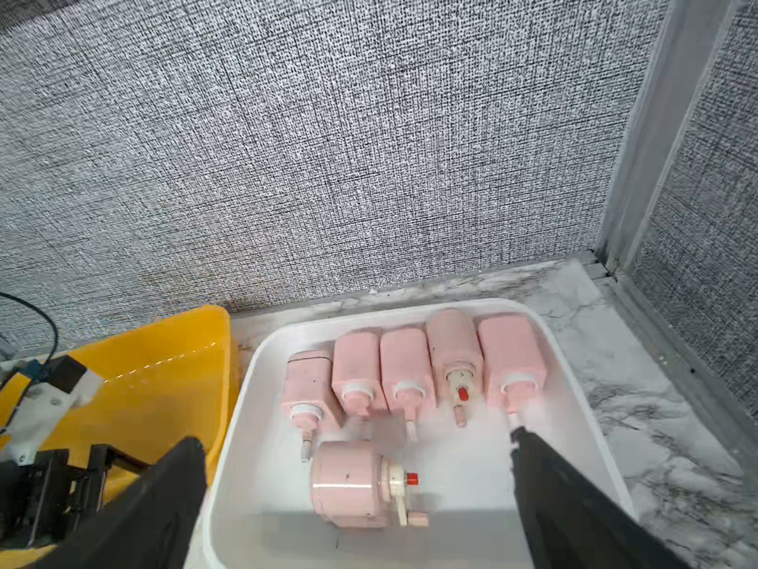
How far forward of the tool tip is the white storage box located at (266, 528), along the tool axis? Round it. The remaining forward travel before the fingers are even with the white storage box located at (266, 528) is 13 centimetres.
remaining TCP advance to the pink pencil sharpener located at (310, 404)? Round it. Moving straight along its axis, the tool tip reaches the level of the pink pencil sharpener located at (310, 404) after 19 centimetres.
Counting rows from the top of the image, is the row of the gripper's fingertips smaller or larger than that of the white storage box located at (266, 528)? The row number is smaller for the gripper's fingertips.
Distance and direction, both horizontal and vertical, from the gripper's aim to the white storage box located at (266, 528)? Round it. Aligning the claw with the white storage box located at (266, 528) in the gripper's frame takes 10 centimetres to the left and 28 centimetres down.
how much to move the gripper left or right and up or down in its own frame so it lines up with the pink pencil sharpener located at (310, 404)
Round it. In the gripper's own frame, pointing the fingers straight at the pink pencil sharpener located at (310, 404) calls for a shift of 5 centimetres to the left and 18 centimetres down.
